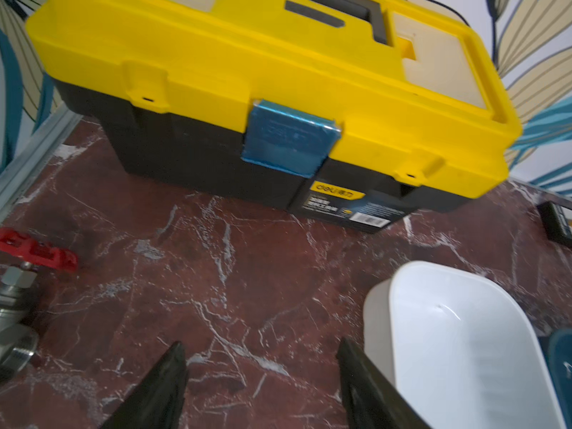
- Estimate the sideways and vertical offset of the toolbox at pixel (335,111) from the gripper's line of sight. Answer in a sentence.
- To center the toolbox on the tool axis, the gripper moves 5.1 cm to the right and 7.3 cm up.
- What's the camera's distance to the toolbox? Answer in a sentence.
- The camera is separated from the toolbox by 16.6 cm.
